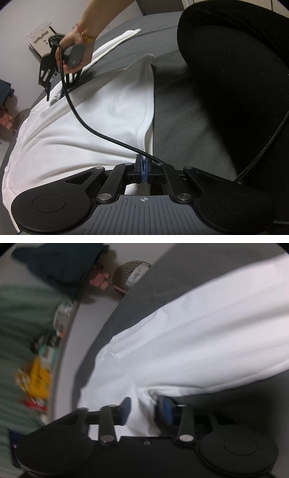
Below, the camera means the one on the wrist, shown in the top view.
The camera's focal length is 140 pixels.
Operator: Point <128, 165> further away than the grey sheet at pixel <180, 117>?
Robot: no
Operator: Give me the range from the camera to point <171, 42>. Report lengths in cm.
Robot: Its depth is about 30.8 centimetres.
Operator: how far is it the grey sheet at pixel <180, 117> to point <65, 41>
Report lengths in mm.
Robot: Around 269 millimetres, point to point.
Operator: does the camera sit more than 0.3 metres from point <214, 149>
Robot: no
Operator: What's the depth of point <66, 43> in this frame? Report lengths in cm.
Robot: I'd estimate 20.9 centimetres.
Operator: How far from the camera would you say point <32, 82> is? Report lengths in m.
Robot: About 1.163 metres.
